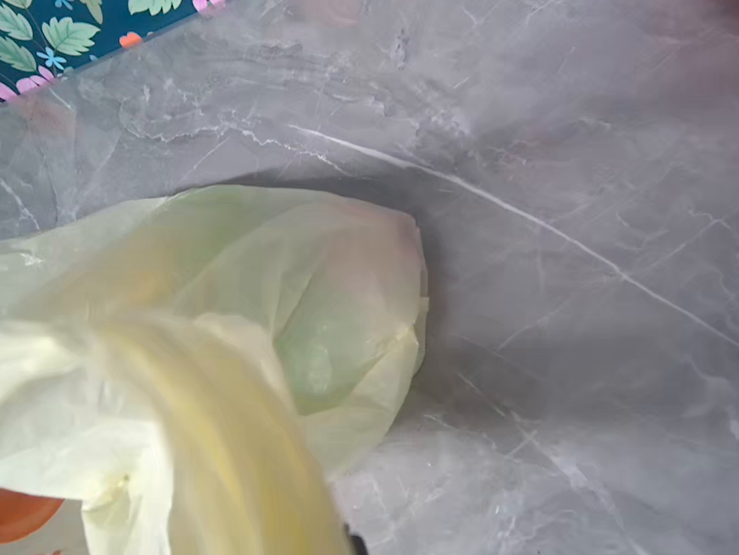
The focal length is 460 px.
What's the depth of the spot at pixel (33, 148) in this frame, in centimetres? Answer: I'd estimate 55.5 centimetres.
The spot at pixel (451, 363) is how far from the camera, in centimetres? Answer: It's 27.1 centimetres away.
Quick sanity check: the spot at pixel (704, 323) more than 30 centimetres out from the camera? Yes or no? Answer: no
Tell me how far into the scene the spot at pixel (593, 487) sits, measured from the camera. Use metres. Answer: Around 0.226 metres.
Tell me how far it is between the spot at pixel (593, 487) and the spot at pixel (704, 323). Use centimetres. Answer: Somewhere around 9.1 centimetres.
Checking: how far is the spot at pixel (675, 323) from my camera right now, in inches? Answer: The spot at pixel (675, 323) sits about 9.4 inches away.
